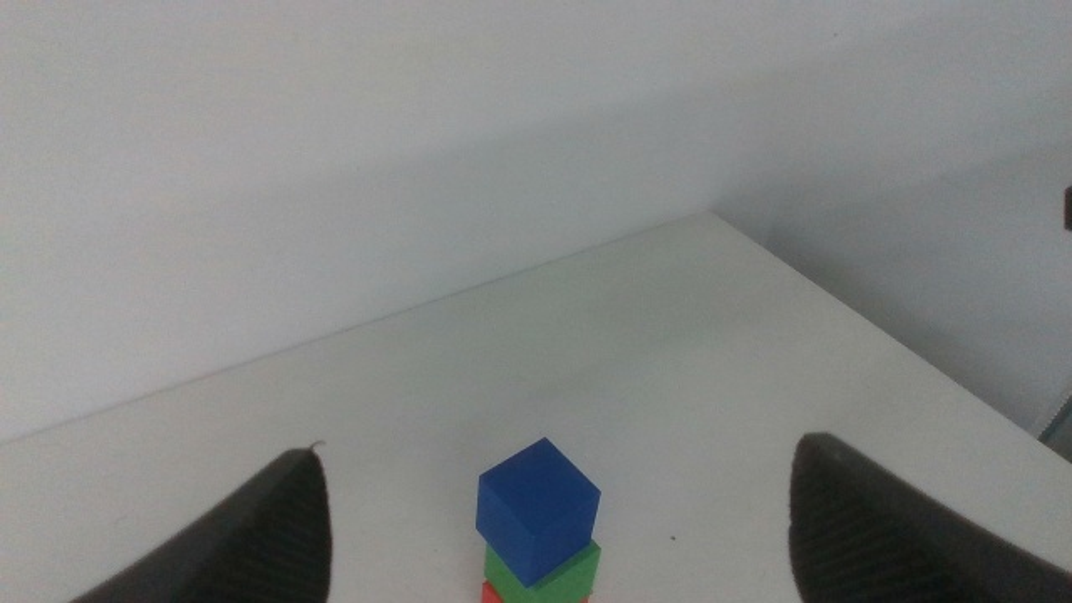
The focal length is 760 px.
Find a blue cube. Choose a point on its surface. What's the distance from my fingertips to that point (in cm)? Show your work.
Where the fingertips would meet: pixel (560, 499), depth ≈ 11.9 cm
Blue cube: pixel (538, 496), depth ≈ 43.6 cm
Ahead = object depth − fingertip depth = 43.6 − 11.9 = 31.7 cm
Right of the fingertips ≈ -0.2 cm
Down from the fingertips ≈ 8.1 cm
Total distance = √(ahead² + right² + down²) = √(31.7² + (-0.2)² + 8.1²) = 32.7 cm
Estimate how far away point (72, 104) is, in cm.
49.9
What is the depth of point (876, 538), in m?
0.09
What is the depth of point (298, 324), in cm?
71.8
